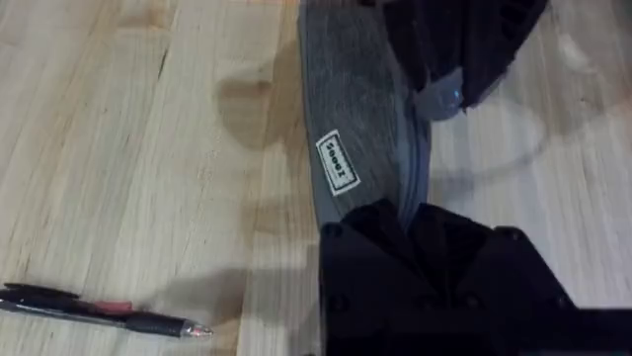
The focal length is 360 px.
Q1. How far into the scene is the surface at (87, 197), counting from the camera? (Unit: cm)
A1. 25.6 cm

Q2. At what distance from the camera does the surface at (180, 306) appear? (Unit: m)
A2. 0.235 m

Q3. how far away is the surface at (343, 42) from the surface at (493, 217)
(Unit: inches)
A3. 6.5 in

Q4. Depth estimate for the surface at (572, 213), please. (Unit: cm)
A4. 26.6 cm

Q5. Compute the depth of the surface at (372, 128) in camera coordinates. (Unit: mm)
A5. 189 mm

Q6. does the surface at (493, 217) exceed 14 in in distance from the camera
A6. no

